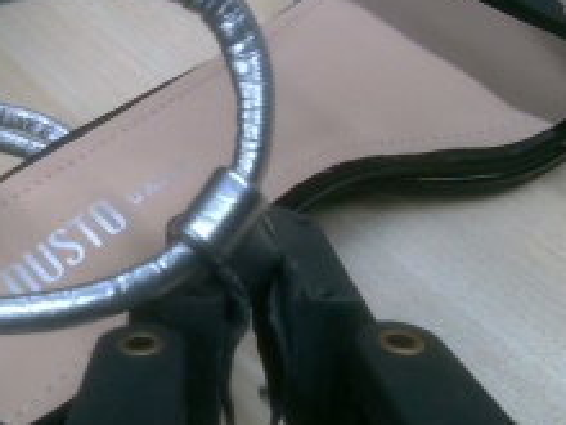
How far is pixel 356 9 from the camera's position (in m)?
0.19

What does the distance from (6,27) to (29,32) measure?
0.01 metres

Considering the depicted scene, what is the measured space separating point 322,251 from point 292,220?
1.7cm

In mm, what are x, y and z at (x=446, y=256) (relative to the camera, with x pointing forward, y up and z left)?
(169, -12, -45)

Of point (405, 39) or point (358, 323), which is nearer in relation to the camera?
point (358, 323)

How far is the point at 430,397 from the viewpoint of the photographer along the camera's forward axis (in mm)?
64

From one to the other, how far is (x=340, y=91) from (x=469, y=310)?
73 mm

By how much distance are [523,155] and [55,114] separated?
0.15 meters

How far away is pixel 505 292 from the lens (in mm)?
166

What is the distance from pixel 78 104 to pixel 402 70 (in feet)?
0.35

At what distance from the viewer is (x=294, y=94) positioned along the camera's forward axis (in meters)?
0.18

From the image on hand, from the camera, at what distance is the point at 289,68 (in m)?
0.18

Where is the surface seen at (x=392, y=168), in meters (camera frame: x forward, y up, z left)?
(0.164, 0.012, -0.030)

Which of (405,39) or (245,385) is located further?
(405,39)

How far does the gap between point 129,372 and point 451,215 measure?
130 millimetres

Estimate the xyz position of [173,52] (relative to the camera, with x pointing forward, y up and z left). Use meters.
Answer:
(0.195, 0.057, 0.039)

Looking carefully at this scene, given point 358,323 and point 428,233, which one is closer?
point 358,323

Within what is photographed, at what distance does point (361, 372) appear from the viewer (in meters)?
0.07

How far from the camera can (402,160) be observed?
0.17 meters

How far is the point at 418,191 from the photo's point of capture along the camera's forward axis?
0.581 ft

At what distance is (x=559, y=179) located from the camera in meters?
0.18

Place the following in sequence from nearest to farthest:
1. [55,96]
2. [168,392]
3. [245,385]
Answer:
[168,392]
[245,385]
[55,96]

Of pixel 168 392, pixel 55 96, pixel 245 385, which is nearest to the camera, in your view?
pixel 168 392
